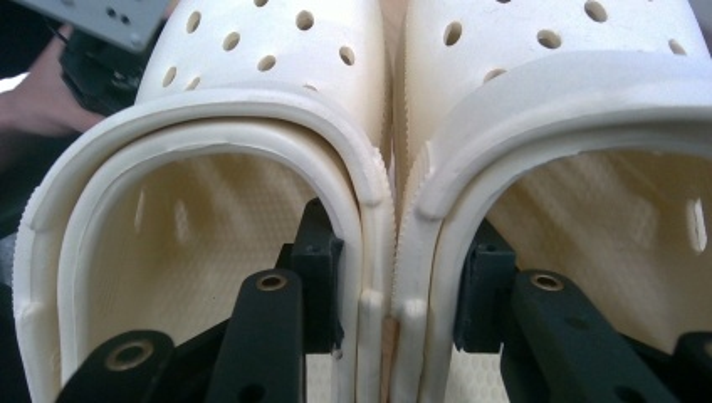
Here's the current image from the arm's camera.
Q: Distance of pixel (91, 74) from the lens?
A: Approx. 24.1 centimeters.
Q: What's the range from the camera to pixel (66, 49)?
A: Approx. 22.9 centimeters.
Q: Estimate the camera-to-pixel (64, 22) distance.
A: Approx. 22.1 centimeters.
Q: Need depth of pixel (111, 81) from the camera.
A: Approx. 24.8 centimeters.
